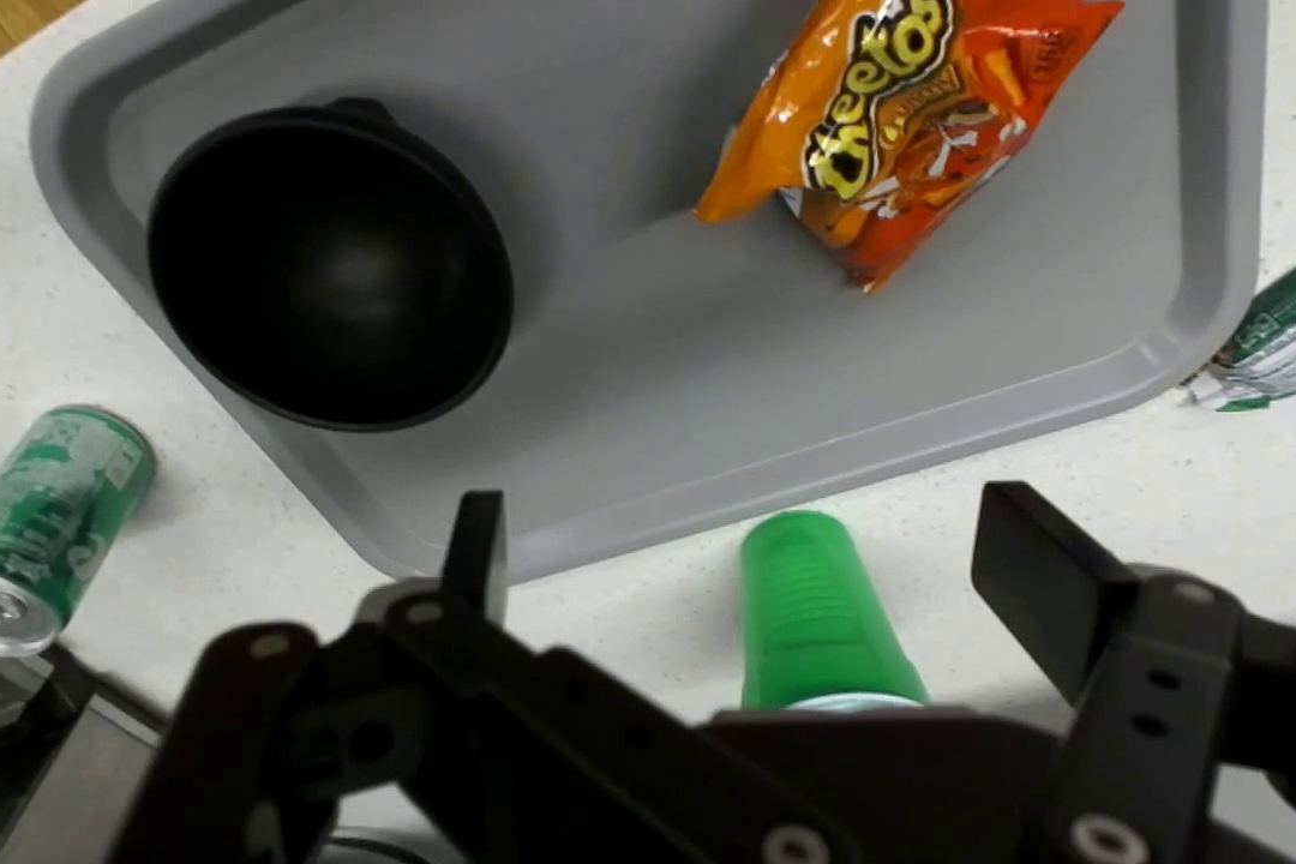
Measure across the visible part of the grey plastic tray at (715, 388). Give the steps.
Real size ≈ 44.8 cm
Edges: (118, 289), (1252, 289)
Apparent size = 1252 - 118 = 1134 px
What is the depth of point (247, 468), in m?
0.441
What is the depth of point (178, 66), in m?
0.311
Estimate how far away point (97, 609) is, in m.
0.518
